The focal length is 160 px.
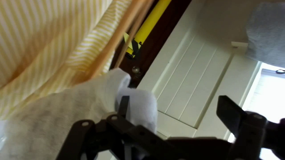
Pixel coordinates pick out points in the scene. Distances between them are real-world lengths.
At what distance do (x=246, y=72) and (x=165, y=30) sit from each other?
554 millimetres

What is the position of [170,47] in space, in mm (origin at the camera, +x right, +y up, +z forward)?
(160, 202, 982)

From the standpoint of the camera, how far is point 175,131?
73.5cm

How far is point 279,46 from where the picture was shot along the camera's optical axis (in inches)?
23.77

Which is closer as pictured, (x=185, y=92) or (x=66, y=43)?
(x=66, y=43)

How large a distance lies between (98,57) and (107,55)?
1.5 centimetres

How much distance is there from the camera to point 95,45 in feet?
0.790

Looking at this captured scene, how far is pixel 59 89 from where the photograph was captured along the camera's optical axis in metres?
0.227

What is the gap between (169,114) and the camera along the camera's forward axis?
0.788 metres

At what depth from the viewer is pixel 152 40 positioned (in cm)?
105.0

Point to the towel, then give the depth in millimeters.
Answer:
[55, 124], 164 millimeters

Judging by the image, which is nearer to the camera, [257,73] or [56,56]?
[56,56]

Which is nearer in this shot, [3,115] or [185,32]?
[3,115]

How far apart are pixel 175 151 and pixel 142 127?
0.089 feet

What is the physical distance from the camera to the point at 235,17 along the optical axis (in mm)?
915

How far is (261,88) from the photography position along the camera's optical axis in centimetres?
68.3

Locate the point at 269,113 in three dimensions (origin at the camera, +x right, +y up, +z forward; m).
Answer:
(0.484, -0.126, 0.629)

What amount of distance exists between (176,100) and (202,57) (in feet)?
0.885
